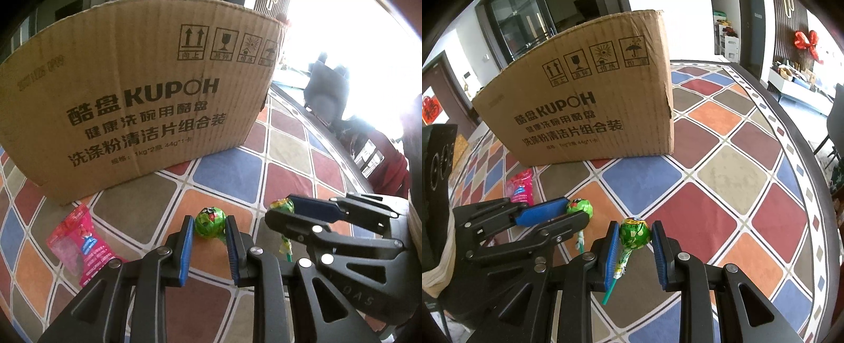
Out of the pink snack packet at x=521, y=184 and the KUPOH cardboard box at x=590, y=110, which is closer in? The KUPOH cardboard box
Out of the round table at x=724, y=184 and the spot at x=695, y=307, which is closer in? The spot at x=695, y=307
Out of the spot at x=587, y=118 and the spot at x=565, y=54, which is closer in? The spot at x=565, y=54
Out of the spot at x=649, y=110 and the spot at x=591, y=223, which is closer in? The spot at x=649, y=110
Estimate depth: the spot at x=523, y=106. 12.2 cm
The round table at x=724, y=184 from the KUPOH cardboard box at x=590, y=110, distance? 14.9 cm
